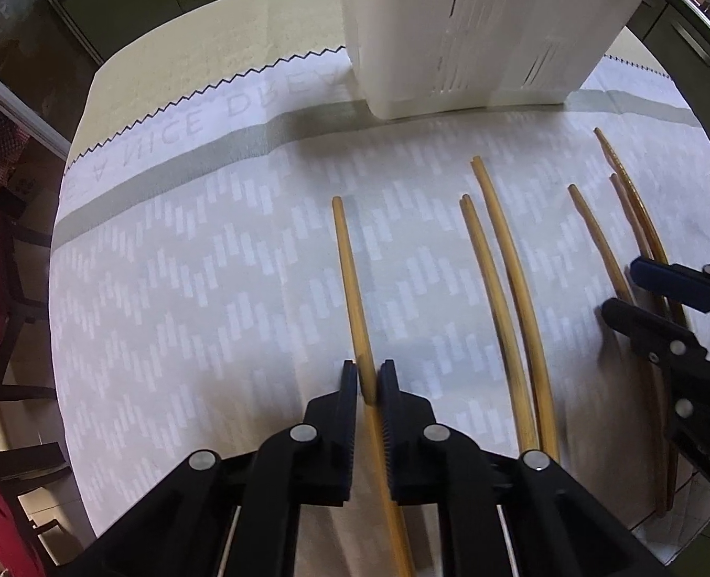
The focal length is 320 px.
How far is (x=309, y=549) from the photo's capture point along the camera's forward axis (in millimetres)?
115

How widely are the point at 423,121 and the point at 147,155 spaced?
16.6 cm

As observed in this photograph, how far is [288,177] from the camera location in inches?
5.86

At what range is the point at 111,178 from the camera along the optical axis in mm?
159

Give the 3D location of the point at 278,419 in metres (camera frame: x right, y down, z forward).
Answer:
(-0.033, 0.056, 0.127)

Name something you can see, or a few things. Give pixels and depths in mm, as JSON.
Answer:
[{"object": "cloth", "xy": [184, 289], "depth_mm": 141}]

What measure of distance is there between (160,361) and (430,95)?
0.185 m

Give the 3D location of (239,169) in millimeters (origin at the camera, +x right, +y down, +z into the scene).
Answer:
(-59, -61, 151)

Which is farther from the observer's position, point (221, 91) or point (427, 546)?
point (221, 91)

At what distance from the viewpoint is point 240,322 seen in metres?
0.136

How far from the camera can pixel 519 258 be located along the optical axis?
5.33 inches

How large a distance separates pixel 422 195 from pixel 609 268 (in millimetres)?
108

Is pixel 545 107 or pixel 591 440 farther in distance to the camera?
pixel 545 107

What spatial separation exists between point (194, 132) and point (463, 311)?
0.177 meters

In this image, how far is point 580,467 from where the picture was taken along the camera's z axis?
0.374 ft

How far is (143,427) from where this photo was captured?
129 mm

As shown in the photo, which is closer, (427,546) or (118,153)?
(427,546)

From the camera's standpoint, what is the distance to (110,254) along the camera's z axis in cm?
14.8
